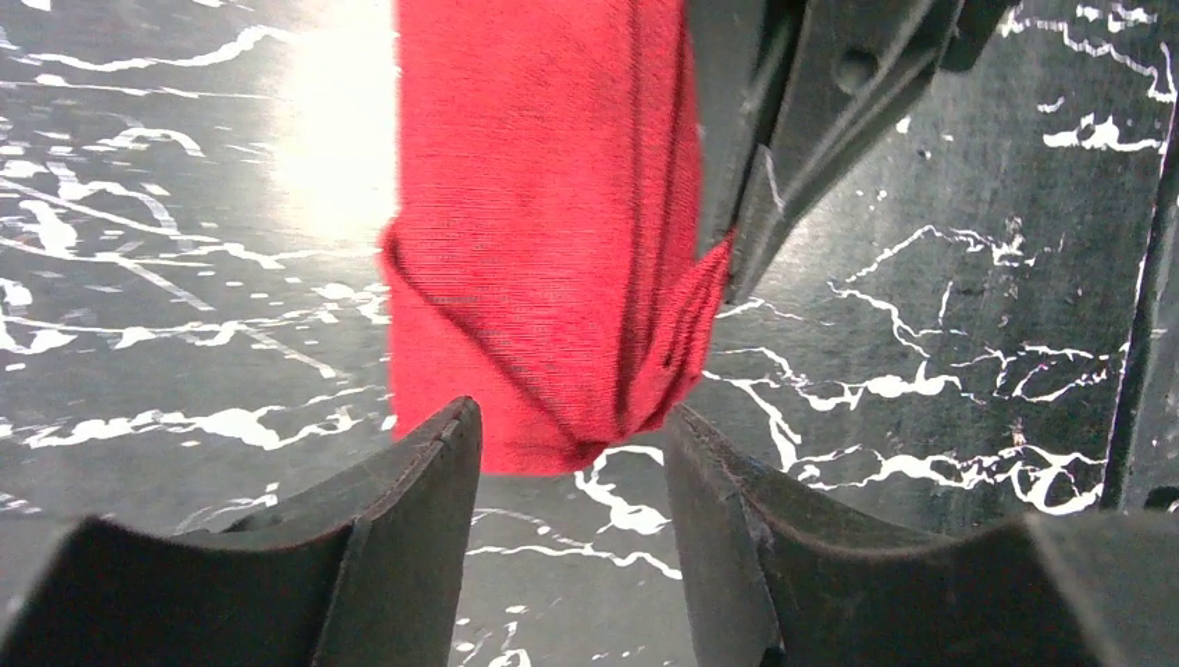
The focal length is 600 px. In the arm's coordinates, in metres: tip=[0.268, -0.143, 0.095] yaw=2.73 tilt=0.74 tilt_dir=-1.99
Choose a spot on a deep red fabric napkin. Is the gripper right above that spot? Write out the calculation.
Deep red fabric napkin: at (554, 295)
Going straight down, the gripper lands at: (569, 357)
Offset right in the picture ≈ -0.006 m
Offset up in the picture ≈ 0.024 m
Picture right, in the arm's axes = (cos(yaw), sin(yaw)) = (cos(2.73), sin(2.73)) = (-0.916, 0.400)
Picture up, in the arm's axes = (-sin(yaw), cos(yaw)) = (-0.400, -0.916)
Move = offset right × picture right + offset up × picture up = -0.006 × (-0.916, 0.400) + 0.024 × (-0.400, -0.916) = (-0.004, -0.024) m
Goal = tip + move = (0.268, -0.143) + (-0.004, -0.024) = (0.264, -0.167) m
Length of the move = √((-0.004)² + (-0.024)²) = 0.024 m
Lined up (within 0.02 m)? 0.024 ≥ 0.02, so no
